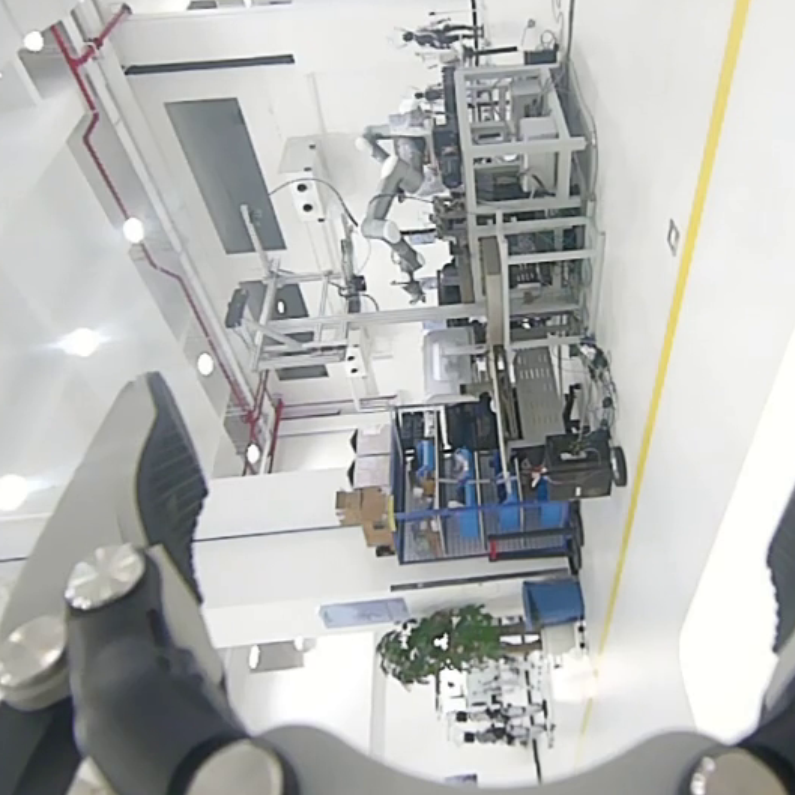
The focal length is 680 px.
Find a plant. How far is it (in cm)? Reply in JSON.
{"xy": [459, 636], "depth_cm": 600.6}
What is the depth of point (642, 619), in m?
3.89
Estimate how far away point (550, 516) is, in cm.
571.0
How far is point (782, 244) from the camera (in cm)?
189.8
